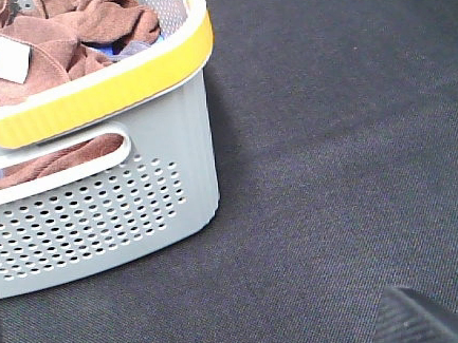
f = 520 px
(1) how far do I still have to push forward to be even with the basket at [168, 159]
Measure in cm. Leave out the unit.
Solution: 24.0
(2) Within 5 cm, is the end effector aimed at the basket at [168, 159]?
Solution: yep
